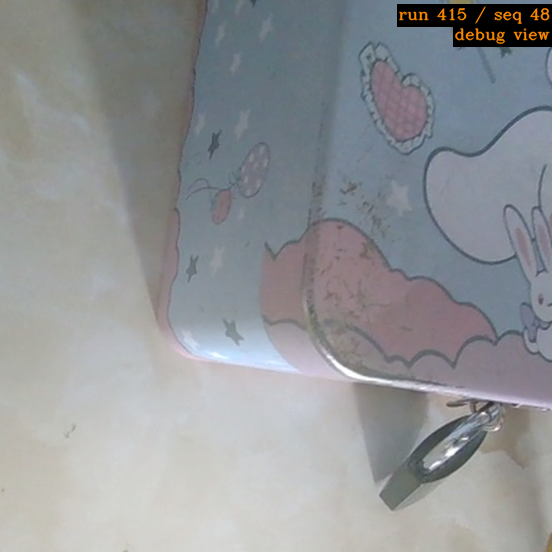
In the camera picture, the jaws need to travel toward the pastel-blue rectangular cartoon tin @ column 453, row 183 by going up.
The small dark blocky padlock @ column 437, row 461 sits 6.4 inches from the camera.
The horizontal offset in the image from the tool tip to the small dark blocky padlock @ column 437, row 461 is 1.9 inches right.
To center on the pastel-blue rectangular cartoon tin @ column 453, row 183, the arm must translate right.
